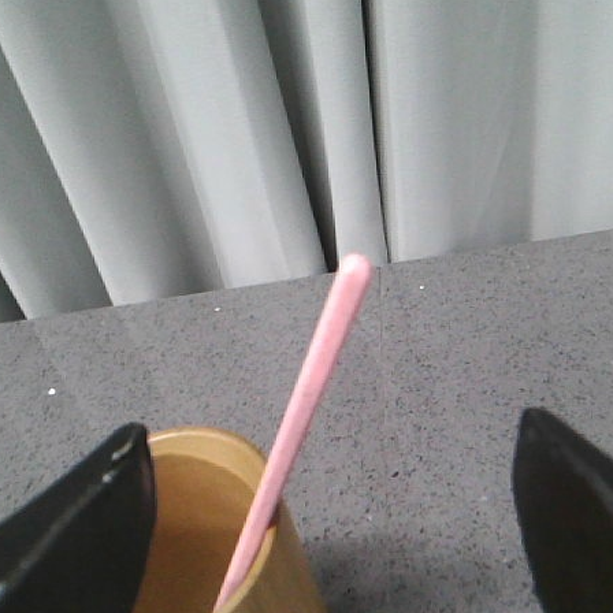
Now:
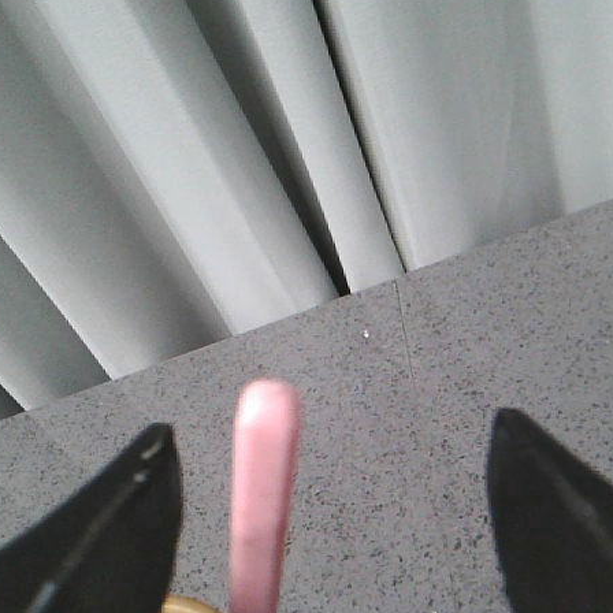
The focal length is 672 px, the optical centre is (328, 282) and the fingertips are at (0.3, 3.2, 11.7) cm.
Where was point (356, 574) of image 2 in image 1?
[311, 483]
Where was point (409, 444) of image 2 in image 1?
[370, 396]
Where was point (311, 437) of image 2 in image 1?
[288, 378]
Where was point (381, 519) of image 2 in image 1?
[337, 447]
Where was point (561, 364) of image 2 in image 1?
[502, 356]
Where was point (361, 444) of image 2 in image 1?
[330, 390]
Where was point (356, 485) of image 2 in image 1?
[321, 419]
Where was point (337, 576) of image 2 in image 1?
[295, 483]
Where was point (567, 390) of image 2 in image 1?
[503, 375]
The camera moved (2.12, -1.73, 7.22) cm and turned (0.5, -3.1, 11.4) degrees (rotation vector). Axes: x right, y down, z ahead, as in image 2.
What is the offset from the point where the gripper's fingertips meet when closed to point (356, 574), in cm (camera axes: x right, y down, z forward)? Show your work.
In image 1: (311, 483)
Lens distortion: small
Corrected for the turn = (311, 483) rotated by (-0.5, 3.1, -11.4) degrees = (388, 485)
Parallax in y = 485 − 574 = -89 px
Pixels from centre = 485 − 282 = 203 px
Depth = (focal length × move down − pixels from centre × move ahead) ÷ parallax = (672 × (-1.73) − 203 × 7.22) ÷ (-89) = (-1162.56 − 1465.66) ÷ (-89) = -2628.22 ÷ (-89) = 29.5 cm
Right of the camera ≈ 1.2 cm
Down from the camera ≈ 12.7 cm
From the fingertips = (right, down, depth) − fingertips = (1.2, 12.7, 29.5) − (0.3, 3.2, 11.7) = (0.9, 9.5, 17.8) cm
Would the fingertips close on that exact spot? no
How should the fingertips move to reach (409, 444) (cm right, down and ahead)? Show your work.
In image 1: (370, 396)
Lens distortion: small
Corrected for the turn = (370, 396) rotated by (-0.5, 3.1, -11.4) degrees = (429, 388)
Parallax in y = 388 − 444 = -56 px
Pixels from centre = 388 − 282 = 106 px
Depth = (focal length × move down − pixels from centre × move ahead) ÷ parallax = (672 × (-1.73) − 106 × 7.22) ÷ (-56) = (-1162.56 − 765.32) ÷ (-56) = -1927.88 ÷ (-56) = 34.4 cm
Right of the camera = (x − centre x) × depth ÷ focal length = (409 − 328) × 34.4 ÷ 672 = 4.1 cm
Down from the camera = (y − centre y) × depth ÷ focal length = (444 − 282) × 34.4 ÷ 672 = 8.3 cm
From the fingertips = (right, down, depth) − fingertips = (4.1, 8.3, 34.4) − (0.3, 3.2, 11.7) = (3.8, 5.1, 22.7) cm
Would the fingertips close on that exact spot? no
